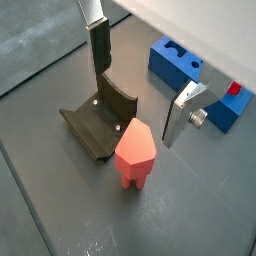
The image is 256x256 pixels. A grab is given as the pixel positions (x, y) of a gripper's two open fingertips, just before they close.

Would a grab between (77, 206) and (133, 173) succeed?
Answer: No

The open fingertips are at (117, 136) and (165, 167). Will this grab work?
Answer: Yes

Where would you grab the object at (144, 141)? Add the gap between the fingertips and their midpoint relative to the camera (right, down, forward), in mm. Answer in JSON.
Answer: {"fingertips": [[111, 152], [159, 163]], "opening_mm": 74, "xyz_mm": [15, 34, 237]}

